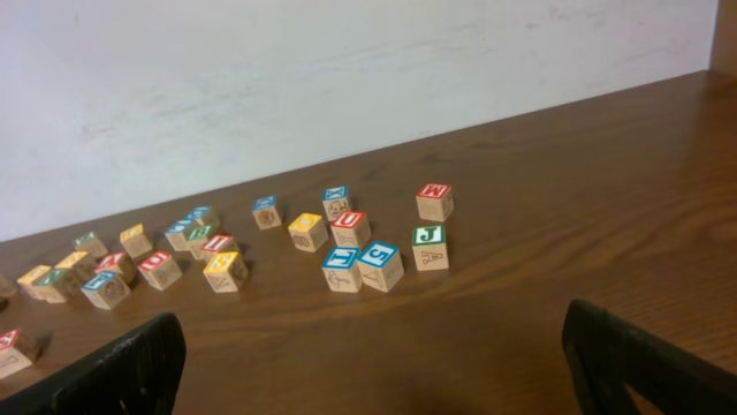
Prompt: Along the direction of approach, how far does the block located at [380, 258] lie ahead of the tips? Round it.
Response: Around 21 cm forward.

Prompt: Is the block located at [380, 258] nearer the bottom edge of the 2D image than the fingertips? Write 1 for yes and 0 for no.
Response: 0.

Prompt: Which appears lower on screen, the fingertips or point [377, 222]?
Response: In the 2D image, the fingertips appear lower than point [377, 222].

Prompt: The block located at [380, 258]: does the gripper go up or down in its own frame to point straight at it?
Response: Move the gripper down.

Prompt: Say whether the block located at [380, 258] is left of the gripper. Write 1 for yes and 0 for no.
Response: 0

